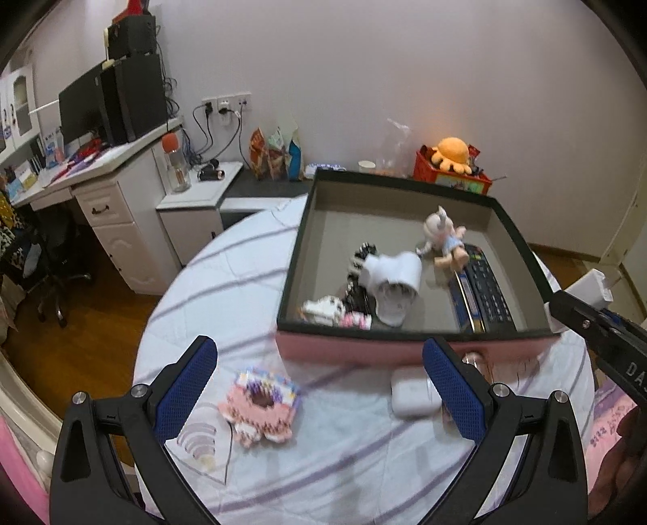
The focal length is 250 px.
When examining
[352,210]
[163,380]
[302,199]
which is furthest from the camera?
[302,199]

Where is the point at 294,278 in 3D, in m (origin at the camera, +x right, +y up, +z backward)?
(-0.019, -0.010, -0.202)

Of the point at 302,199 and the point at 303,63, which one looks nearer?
the point at 302,199

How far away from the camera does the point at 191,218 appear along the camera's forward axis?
0.917 metres

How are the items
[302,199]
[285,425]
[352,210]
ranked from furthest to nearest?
[302,199]
[352,210]
[285,425]

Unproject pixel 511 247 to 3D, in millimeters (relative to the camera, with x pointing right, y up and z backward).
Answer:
(263, 25, -263)

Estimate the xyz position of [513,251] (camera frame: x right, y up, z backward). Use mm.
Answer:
(263, 20, -258)

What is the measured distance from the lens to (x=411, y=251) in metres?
0.292

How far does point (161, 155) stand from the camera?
0.816 meters

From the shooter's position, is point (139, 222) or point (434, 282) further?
point (139, 222)

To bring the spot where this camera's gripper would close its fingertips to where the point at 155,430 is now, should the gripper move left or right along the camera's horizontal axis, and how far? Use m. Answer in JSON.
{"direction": "left", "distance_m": 0.049}

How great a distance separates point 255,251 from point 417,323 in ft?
0.642

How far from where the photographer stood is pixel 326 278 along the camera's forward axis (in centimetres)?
26.0

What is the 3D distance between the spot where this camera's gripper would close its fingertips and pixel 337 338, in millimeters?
39

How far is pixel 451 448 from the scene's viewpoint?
140mm

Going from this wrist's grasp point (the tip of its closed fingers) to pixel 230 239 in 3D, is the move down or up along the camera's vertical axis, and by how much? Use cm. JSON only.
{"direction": "up", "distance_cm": 6.9}

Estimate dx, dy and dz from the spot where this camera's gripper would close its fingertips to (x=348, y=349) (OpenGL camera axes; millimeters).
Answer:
(23, -26, -44)

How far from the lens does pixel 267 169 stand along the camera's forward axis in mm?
1048

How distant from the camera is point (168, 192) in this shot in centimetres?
93.3

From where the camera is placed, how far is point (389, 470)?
134 millimetres

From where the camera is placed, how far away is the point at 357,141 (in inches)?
40.72

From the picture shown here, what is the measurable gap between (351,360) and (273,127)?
110.3 cm

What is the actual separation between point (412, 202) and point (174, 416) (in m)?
0.354

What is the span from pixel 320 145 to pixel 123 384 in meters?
1.413

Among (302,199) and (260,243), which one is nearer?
(260,243)

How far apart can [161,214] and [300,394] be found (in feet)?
3.345

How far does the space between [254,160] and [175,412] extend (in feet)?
3.664
